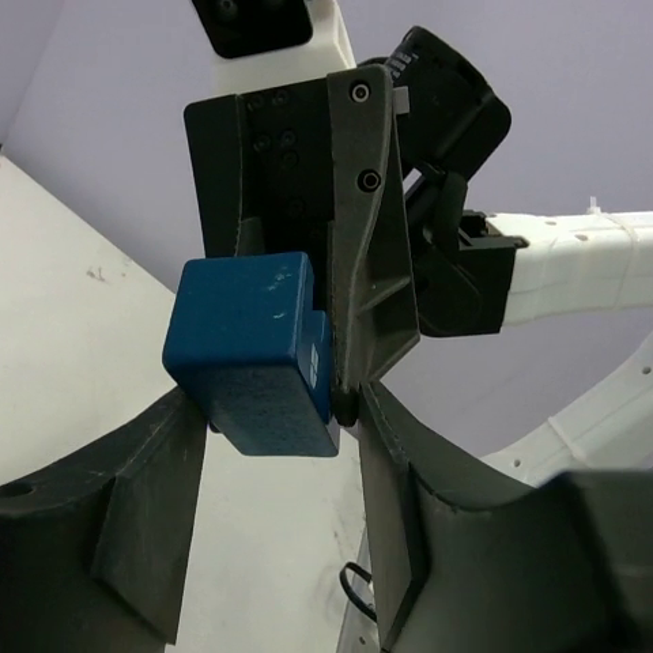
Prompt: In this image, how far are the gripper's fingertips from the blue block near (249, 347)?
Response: 42mm

